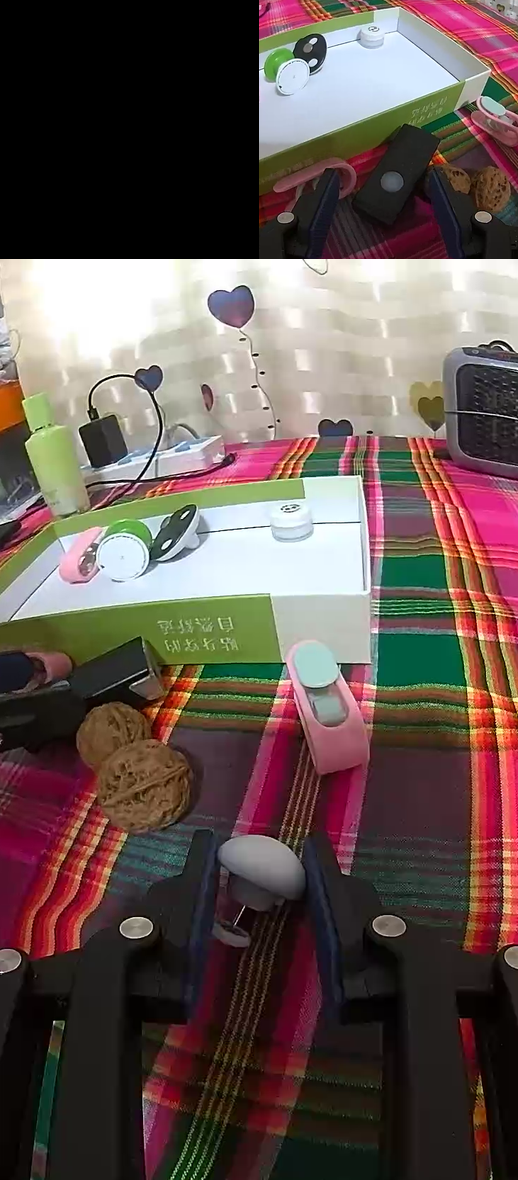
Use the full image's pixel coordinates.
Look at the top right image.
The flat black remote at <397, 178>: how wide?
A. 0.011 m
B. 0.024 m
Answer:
B.
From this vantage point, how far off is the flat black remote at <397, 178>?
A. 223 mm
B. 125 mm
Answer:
B.
